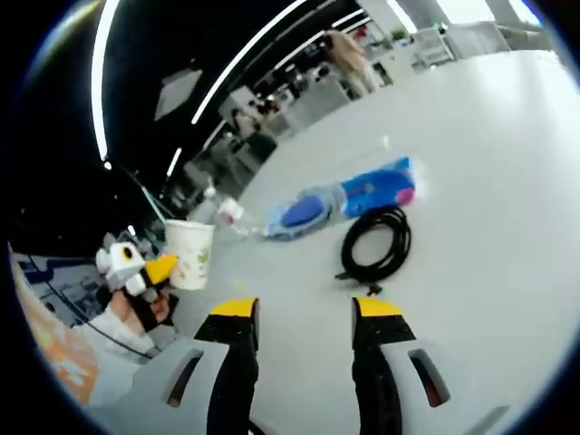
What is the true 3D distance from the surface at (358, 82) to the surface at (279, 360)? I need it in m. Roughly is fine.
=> 2.86 meters
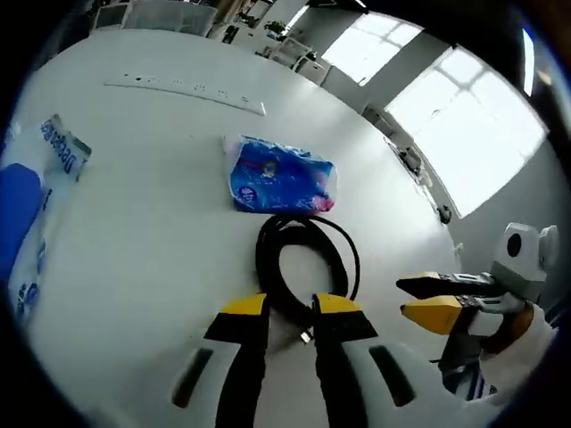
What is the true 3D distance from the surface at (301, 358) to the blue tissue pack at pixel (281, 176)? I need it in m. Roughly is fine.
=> 0.19 meters
